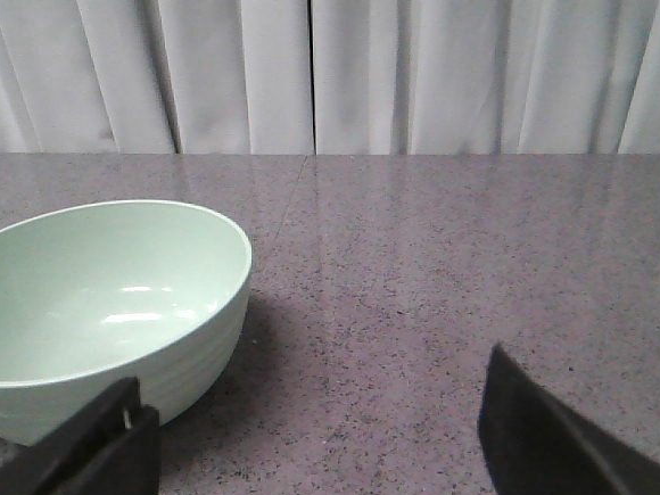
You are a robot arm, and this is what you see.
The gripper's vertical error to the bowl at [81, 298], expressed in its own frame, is 10.6 centimetres down.
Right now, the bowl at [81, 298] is 35.4 centimetres from the gripper tips.
